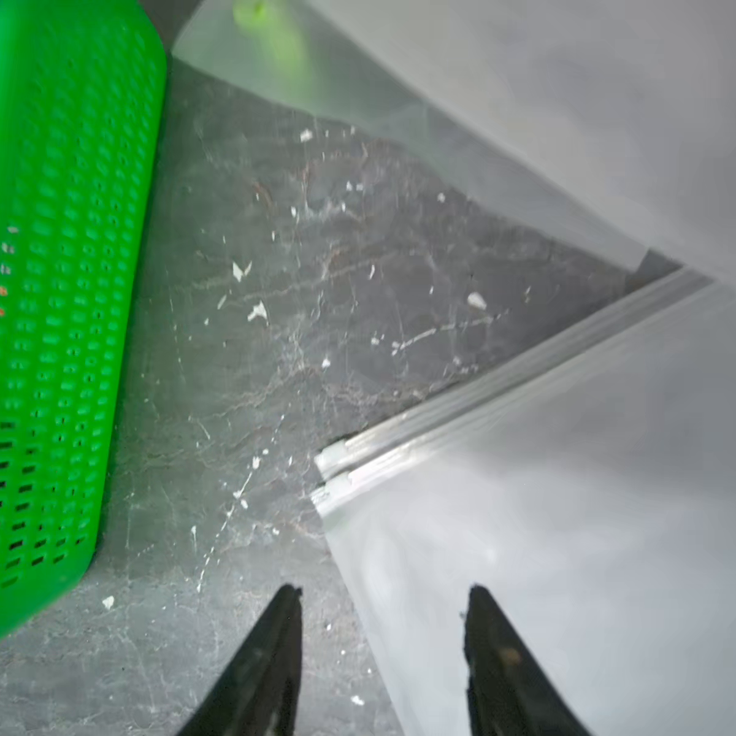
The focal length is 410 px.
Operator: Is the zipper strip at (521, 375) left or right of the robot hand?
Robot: right
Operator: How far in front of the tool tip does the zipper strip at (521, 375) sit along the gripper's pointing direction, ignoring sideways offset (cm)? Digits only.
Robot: 9.6
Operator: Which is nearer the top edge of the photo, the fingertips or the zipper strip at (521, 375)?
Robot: the zipper strip at (521, 375)
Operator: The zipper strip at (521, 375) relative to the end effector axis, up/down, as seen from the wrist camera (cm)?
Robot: up: 0.6
